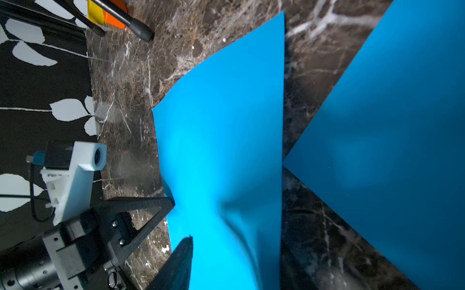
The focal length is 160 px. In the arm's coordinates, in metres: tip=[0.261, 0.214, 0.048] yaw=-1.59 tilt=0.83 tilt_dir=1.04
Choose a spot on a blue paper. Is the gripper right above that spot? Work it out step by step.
Blue paper: pixel (221, 140)
Where the gripper would land: (230, 241)
Gap right in the picture ≈ -0.040 m
Gap up in the picture ≈ 0.053 m
Picture right, in the arm's axes = (cos(yaw), sin(yaw)) = (cos(-1.59), sin(-1.59)) = (-0.019, -1.000)
Picture up, in the arm's axes = (-sin(yaw), cos(yaw)) = (1.000, -0.019)
Move = gap right × picture right + gap up × picture up = -0.040 × (-0.019, -1.000) + 0.053 × (1.000, -0.019) = (0.054, 0.039) m
New position = tip + move = (0.261, 0.214) + (0.054, 0.039) = (0.315, 0.253) m
Distance to move = √(0.054² + 0.039²) = 0.067 m
Lined up (within 0.02 m)? 0.067 ≥ 0.02, so no
